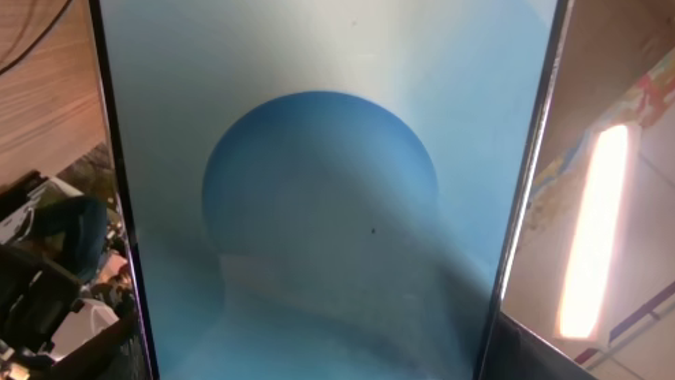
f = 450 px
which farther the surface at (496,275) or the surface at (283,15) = the surface at (496,275)
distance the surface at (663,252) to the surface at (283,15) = 3.419 m
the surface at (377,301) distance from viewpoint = 0.090 m
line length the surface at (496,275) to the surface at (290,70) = 0.055 m
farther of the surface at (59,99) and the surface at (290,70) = the surface at (59,99)
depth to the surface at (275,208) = 0.081 m
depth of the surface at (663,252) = 2.807 m
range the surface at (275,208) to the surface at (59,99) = 0.527 m
